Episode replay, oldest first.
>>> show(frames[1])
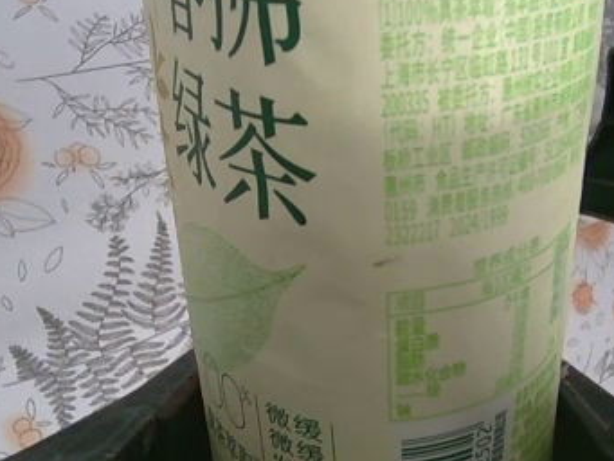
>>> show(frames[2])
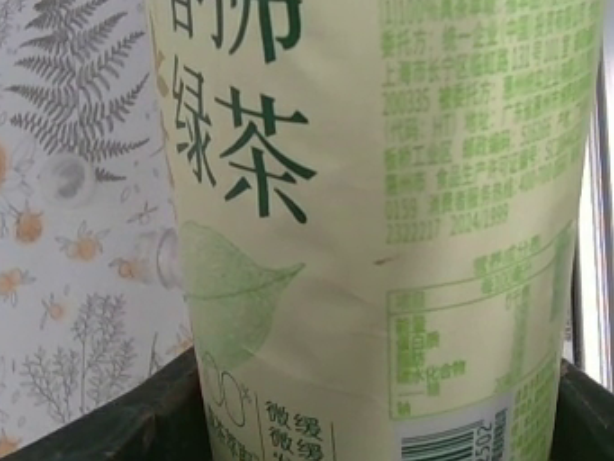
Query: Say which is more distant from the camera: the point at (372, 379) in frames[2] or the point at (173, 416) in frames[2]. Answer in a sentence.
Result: The point at (173, 416) in frames[2] is further.
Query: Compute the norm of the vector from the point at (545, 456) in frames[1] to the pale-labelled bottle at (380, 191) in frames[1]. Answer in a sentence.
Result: I'd say 0.056 m.
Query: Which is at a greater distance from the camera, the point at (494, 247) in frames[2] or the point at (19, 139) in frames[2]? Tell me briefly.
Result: Looks like the point at (19, 139) in frames[2].
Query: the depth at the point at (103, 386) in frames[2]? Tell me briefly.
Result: Close to 0.431 m.
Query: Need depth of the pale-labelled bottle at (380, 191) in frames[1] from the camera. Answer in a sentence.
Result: I'd say 0.068 m.
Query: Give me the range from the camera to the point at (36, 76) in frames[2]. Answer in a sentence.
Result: That's 0.484 m.
